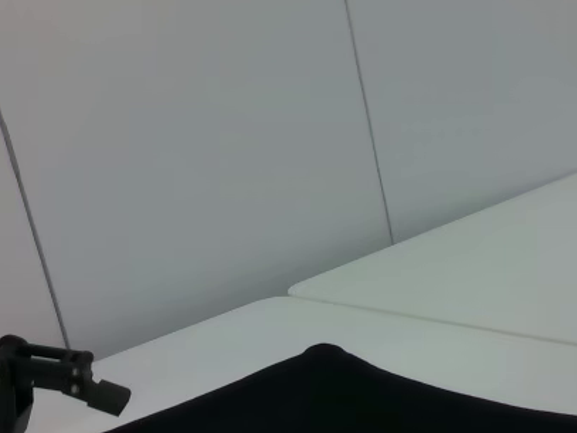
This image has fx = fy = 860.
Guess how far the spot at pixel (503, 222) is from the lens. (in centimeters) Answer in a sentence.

Relative to the camera, the spot at pixel (503, 222) sits at a depth of 99.0 cm.

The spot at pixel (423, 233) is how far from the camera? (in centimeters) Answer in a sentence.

The scene depth at the spot at pixel (423, 233) is 105.1 cm.

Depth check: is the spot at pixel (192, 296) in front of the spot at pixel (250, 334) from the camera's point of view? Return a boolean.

False

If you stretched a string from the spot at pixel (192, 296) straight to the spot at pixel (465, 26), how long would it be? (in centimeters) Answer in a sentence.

The estimated distance from the spot at pixel (465, 26) to the spot at pixel (192, 296) is 47.7 cm.

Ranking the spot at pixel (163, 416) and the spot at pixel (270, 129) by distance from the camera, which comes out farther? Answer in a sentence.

Between the spot at pixel (163, 416) and the spot at pixel (270, 129), the object deeper in the scene is the spot at pixel (270, 129).

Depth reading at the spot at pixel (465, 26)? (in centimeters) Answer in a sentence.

Along the camera's viewing axis, the spot at pixel (465, 26) is 106.2 cm out.

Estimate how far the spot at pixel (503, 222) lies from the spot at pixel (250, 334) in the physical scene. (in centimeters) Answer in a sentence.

Going straight from the spot at pixel (250, 334) to the spot at pixel (503, 222) covers 36.9 cm.

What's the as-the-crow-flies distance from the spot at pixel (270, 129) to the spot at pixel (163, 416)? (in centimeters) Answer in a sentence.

Going straight from the spot at pixel (270, 129) to the spot at pixel (163, 416) covers 44.8 cm.

